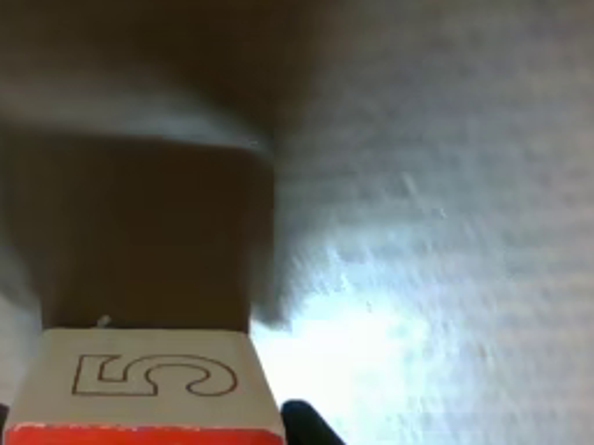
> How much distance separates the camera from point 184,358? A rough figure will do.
94 mm
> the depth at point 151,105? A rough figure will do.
88 mm
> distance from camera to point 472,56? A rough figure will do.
89 mm
